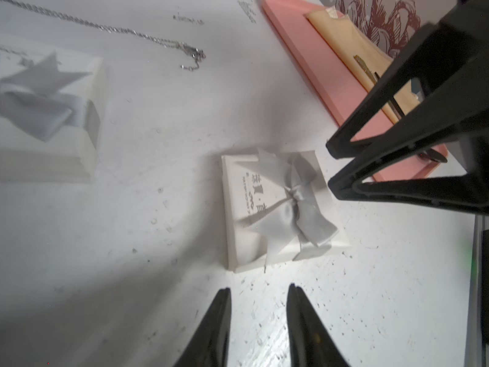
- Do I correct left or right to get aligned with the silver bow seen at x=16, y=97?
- Left.
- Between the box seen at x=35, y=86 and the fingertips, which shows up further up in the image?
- The box seen at x=35, y=86.
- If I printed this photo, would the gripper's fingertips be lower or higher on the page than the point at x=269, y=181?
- Lower.
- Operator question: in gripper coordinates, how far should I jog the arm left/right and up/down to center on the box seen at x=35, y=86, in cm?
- Left: 11.7cm; up: 8.0cm.
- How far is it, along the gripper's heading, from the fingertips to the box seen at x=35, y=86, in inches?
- 2.1in.
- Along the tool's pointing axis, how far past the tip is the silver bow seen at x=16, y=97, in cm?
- 4.4cm.
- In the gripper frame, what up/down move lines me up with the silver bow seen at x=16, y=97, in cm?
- Up: 7.6cm.
